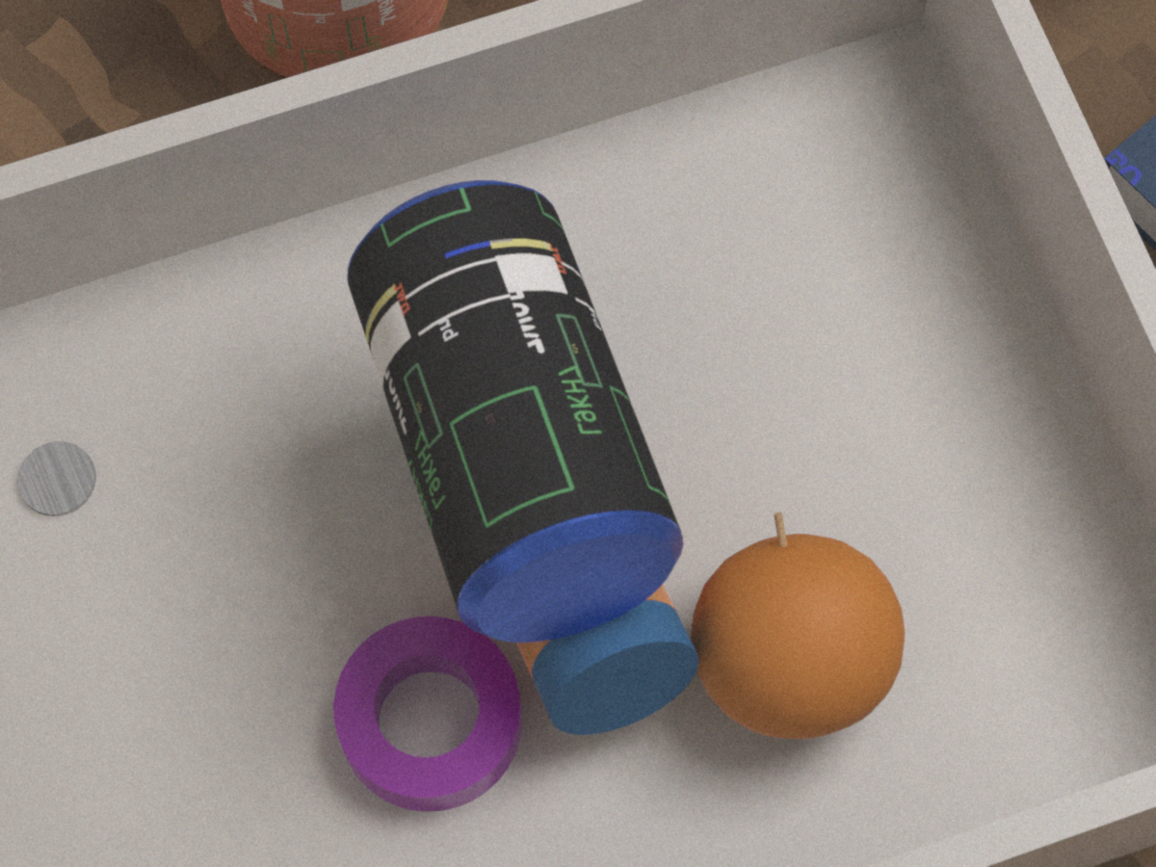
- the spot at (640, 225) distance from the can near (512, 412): 0.173 m
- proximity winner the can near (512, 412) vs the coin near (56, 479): the can
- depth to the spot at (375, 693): 0.796 m
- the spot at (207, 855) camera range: 0.798 m
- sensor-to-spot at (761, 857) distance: 0.796 m
